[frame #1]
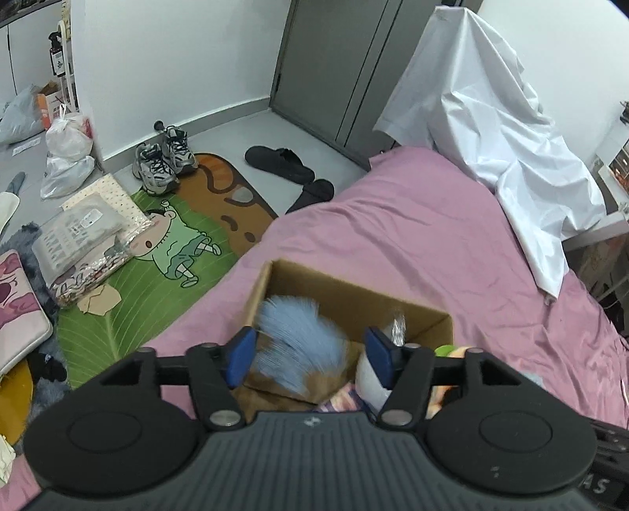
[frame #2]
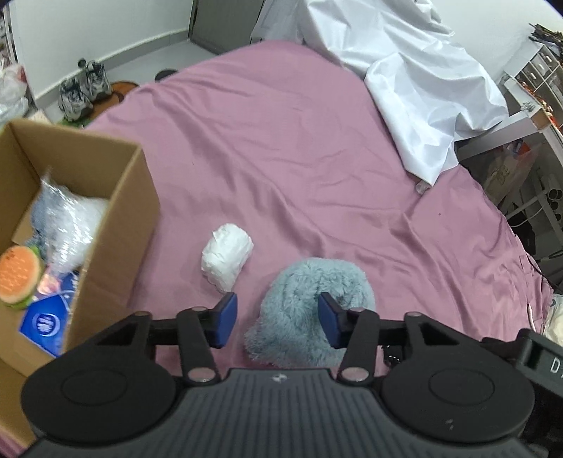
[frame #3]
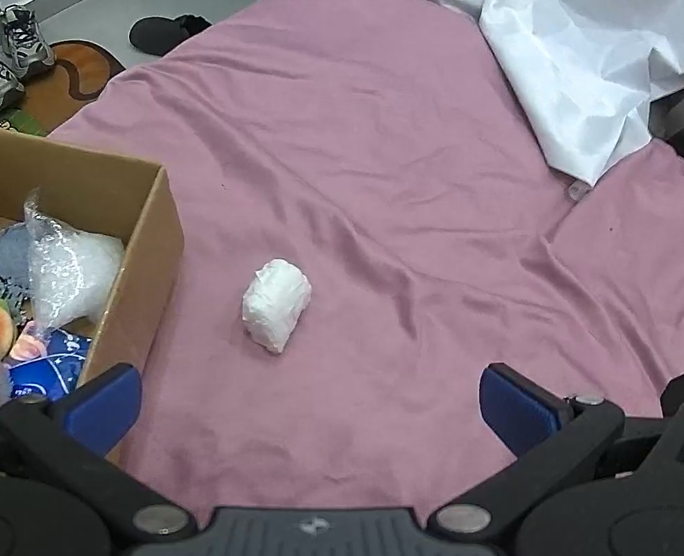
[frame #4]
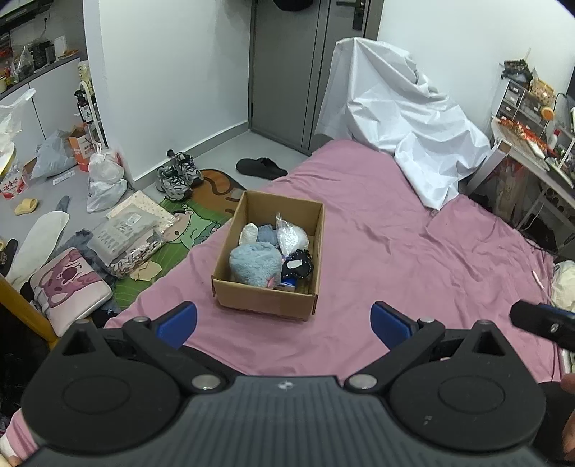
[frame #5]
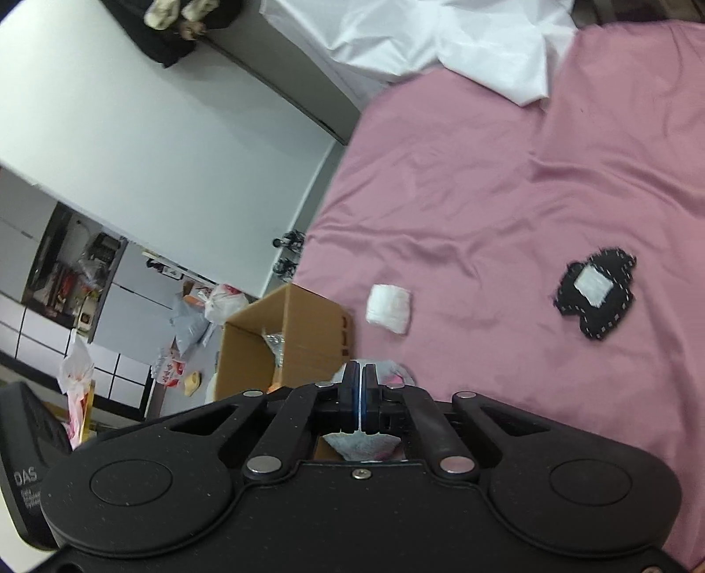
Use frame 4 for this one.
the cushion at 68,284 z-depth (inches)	30.3
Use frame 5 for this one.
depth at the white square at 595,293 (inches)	7.1
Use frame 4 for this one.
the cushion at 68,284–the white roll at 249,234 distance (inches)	32.9
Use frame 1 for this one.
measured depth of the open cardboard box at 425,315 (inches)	8.6
